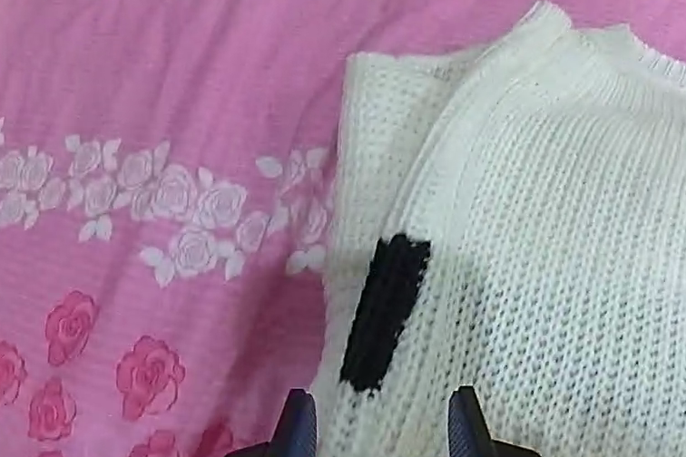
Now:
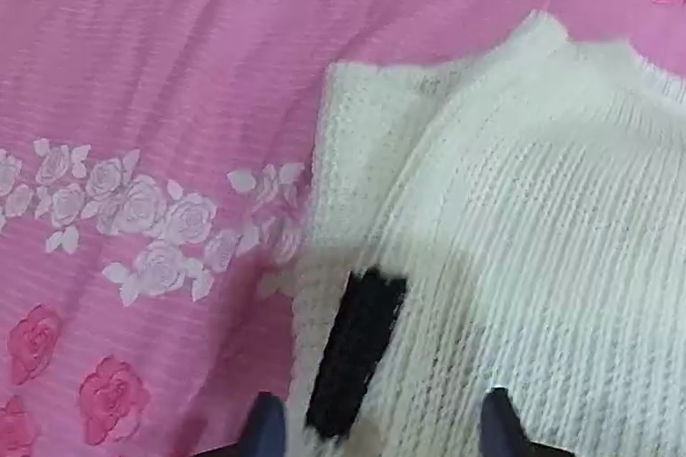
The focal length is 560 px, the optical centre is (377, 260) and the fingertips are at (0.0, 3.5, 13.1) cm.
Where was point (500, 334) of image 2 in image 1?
[517, 297]
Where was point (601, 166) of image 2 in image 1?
[605, 143]
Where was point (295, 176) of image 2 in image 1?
[320, 159]
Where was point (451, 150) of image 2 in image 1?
[465, 132]
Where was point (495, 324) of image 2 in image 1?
[512, 288]
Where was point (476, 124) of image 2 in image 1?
[488, 107]
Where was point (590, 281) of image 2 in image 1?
[598, 248]
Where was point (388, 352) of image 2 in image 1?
[415, 311]
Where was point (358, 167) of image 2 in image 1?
[380, 148]
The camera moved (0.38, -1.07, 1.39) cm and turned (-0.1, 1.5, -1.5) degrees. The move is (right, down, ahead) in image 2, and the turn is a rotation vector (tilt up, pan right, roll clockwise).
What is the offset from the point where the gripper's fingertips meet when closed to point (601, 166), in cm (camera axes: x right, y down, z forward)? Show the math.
In image 1: (605, 143)
Lens distortion: too large to triangulate
Depth ≈ 19.4 cm
Right of the camera ≈ 8.3 cm
Down from the camera ≈ -3.5 cm
From the fingertips = (right, down, depth) − fingertips = (8.3, -3.5, 19.4) − (0.0, 3.5, 13.1) = (8.3, -7.0, 6.3) cm
If I closed now, would that point be between the fingertips? no
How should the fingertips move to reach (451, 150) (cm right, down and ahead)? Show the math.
In image 1: (465, 132)
Lens distortion: too large to triangulate
Depth ≈ 19.9 cm
Right of the camera = (x − centre x) × depth / focal length = (451 − 377) × 19.9 / 560 = 2.6 cm
Down from the camera = (y − centre y) × depth / focal length = (150 − 260) × 19.9 / 560 = -3.9 cm
From the fingertips = (right, down, depth) − fingertips = (2.6, -3.9, 19.9) − (0.0, 3.5, 13.1) = (2.6, -7.4, 6.8) cm
If I closed now, would that point be between the fingertips? no
